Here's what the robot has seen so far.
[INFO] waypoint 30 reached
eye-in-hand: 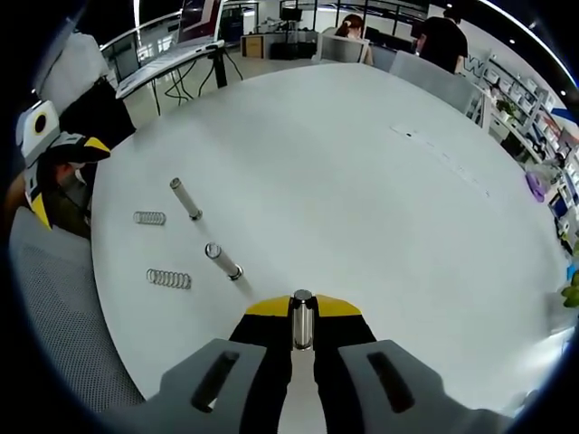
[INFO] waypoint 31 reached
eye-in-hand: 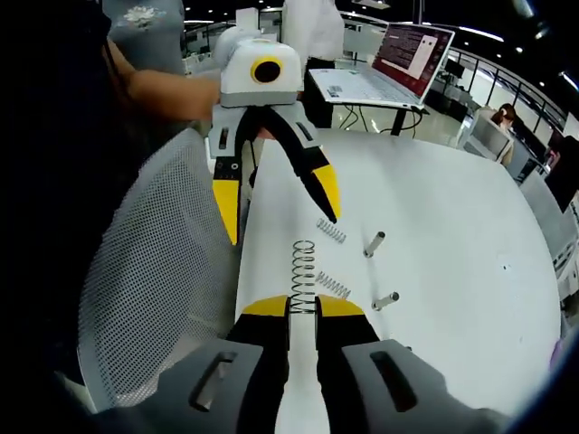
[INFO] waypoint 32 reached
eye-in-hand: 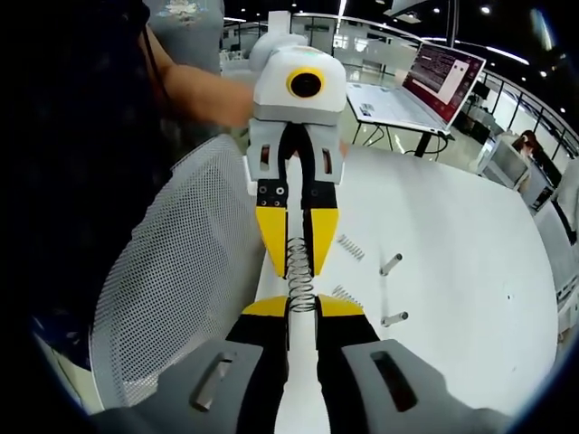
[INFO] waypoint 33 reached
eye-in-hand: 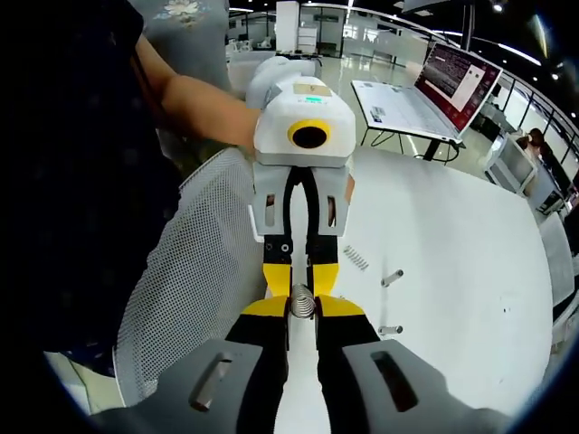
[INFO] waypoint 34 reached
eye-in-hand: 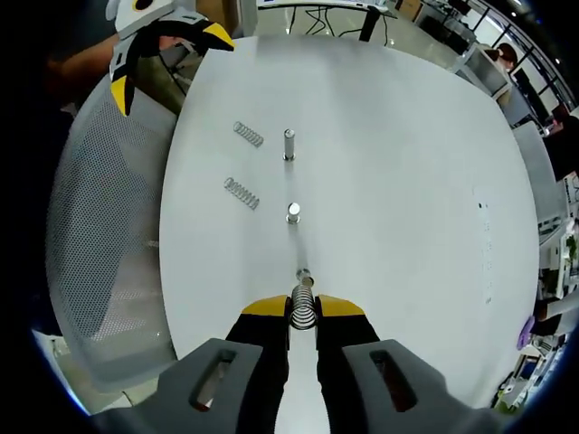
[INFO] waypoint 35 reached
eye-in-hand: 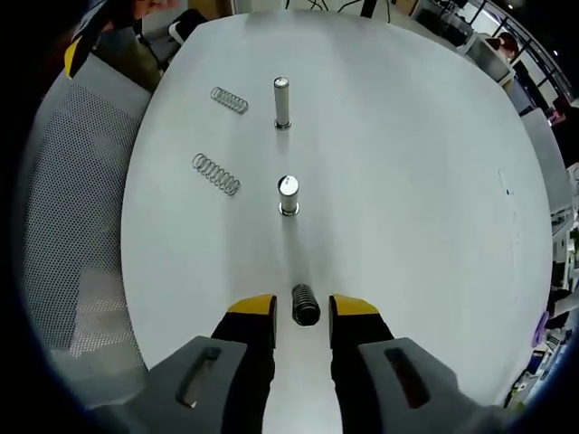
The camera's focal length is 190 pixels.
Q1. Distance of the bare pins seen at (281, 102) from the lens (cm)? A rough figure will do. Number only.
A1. 14

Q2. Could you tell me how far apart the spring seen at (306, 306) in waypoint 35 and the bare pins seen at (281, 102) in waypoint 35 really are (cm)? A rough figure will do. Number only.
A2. 15

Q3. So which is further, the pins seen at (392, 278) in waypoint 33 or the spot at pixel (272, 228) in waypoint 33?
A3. pins seen at (392, 278) in waypoint 33

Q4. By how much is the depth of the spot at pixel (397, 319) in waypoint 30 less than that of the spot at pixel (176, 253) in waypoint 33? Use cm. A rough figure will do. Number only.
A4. 5

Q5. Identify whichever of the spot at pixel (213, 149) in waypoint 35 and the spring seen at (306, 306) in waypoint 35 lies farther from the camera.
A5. spot at pixel (213, 149) in waypoint 35

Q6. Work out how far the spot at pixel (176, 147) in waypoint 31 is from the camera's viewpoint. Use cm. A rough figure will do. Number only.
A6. 21

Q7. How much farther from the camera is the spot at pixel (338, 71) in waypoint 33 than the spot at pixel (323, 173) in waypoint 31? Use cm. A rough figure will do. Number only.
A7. 321

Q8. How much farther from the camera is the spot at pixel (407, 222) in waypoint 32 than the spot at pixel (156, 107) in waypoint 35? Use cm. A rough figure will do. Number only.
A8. 17

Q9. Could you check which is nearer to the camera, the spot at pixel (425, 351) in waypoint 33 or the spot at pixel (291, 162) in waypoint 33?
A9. spot at pixel (291, 162) in waypoint 33

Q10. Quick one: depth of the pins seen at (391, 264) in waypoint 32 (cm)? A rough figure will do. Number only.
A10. 25

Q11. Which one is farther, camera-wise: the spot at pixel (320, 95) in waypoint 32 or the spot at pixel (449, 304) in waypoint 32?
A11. spot at pixel (449, 304) in waypoint 32

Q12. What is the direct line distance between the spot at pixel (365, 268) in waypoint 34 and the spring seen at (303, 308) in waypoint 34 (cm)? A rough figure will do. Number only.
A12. 15

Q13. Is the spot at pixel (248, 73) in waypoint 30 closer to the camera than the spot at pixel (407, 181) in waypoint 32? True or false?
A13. False

